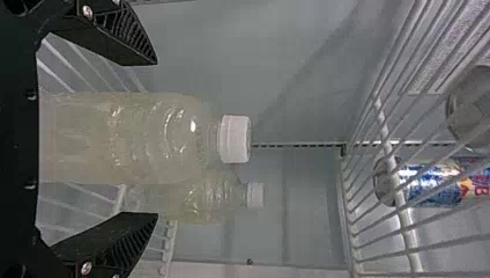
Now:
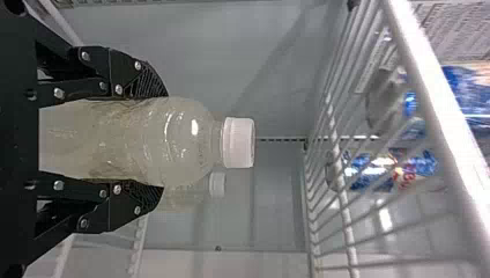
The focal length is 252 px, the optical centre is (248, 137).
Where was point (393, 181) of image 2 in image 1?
[461, 196]
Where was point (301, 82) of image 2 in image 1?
[343, 84]
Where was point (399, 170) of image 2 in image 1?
[468, 184]
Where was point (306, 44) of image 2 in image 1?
[355, 42]
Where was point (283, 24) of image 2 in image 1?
[331, 20]
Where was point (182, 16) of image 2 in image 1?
[218, 16]
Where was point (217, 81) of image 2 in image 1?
[251, 85]
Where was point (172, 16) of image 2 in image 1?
[208, 16]
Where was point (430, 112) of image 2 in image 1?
out of view
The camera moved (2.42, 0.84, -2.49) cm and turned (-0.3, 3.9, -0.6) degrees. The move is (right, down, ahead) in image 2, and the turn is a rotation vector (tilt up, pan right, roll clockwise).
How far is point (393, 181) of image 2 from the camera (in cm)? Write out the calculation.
Same point in image 1: (461, 196)
Lens distortion: small
With the camera's turn undone = (461, 196) rotated by (0.3, -3.9, 0.6) degrees = (432, 194)
Disparity in x = 432 - 393 = 39 px
Pixels from centre = 432 - 248 = 184 px
Depth = (focal length * move right - pixels from centre * move ahead) / disparity = (252 * 2.42 - 184 * (-2.49)) / 39 = (609.84 - (-458.16)) / 39 = 1068 / 39 = 27.4 cm
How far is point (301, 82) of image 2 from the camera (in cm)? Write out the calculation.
Same point in image 1: (343, 84)
Lens distortion: small
With the camera's turn undone = (343, 84) rotated by (0.3, -3.9, 0.6) degrees = (325, 85)
Disparity in x = 325 - 301 = 24 px
Pixels from centre = 325 - 248 = 77 px
Depth = (focal length * move right - pixels from centre * move ahead) / disparity = (252 * 2.42 - 77 * (-2.49)) / 24 = (609.84 - (-191.73)) / 24 = 801.57 / 24 = 33.4 cm
